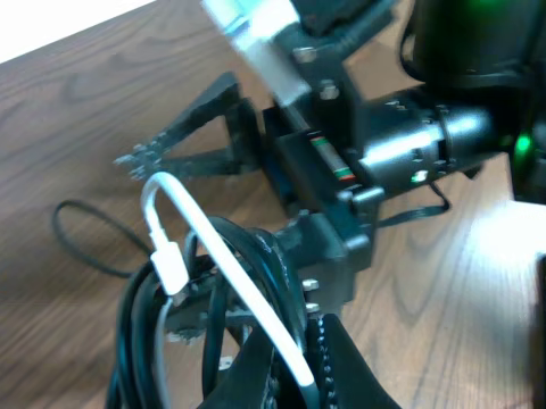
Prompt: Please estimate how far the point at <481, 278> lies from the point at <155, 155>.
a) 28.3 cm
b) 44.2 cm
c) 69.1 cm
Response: b

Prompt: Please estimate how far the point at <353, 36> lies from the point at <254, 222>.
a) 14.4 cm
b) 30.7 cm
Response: b

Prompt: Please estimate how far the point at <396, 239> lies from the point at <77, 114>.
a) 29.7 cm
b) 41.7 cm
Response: b

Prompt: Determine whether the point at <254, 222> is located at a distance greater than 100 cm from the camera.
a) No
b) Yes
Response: a

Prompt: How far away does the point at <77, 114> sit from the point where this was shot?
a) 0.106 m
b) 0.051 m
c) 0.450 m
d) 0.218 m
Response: c

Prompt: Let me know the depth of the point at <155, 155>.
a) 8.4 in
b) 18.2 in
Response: a

